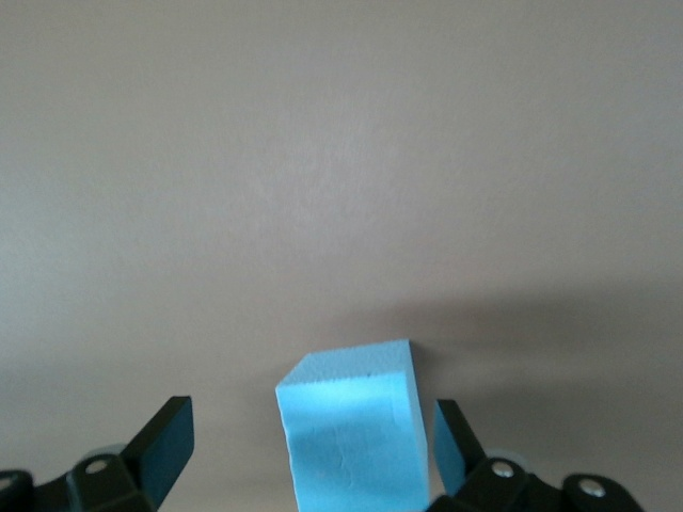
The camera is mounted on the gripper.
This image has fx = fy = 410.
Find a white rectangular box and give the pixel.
Not in view

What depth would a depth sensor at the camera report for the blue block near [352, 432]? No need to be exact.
0.17 metres

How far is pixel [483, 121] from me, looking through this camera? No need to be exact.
0.22 metres

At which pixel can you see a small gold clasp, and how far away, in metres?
No small gold clasp in this image

